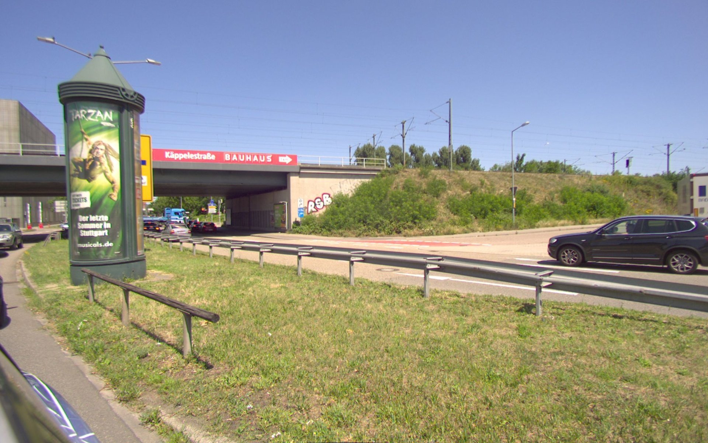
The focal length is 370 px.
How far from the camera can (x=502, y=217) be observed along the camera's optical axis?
3287 centimetres

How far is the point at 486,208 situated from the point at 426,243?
1302 cm

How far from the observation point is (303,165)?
126 ft

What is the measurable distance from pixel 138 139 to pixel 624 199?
56.8 metres

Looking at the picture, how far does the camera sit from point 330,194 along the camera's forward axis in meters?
38.9

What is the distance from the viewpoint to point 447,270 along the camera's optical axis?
6.94 m

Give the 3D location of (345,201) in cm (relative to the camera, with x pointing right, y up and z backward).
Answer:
(-29, 181, -3552)

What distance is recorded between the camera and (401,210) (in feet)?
106

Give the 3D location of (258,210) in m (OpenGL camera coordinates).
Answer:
(-11.35, 1.16, -46.52)

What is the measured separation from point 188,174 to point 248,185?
5.70 m

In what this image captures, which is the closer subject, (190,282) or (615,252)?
(190,282)

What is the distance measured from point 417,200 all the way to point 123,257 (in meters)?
27.9

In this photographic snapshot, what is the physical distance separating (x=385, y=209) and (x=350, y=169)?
7.87m

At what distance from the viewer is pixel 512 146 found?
31713 millimetres

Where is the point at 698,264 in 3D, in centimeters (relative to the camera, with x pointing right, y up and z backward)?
(967, -119, -1017)

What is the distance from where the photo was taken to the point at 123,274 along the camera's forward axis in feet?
27.6

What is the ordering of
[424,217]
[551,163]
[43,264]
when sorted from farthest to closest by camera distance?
[551,163]
[424,217]
[43,264]

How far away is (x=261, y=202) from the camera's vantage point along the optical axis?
4578cm

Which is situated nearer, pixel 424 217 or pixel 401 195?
pixel 424 217

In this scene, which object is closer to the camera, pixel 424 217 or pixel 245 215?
pixel 424 217

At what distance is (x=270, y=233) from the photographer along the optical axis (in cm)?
4190

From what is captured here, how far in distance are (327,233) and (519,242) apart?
15833mm

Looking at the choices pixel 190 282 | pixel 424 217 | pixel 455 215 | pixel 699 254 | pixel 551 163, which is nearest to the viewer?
pixel 190 282
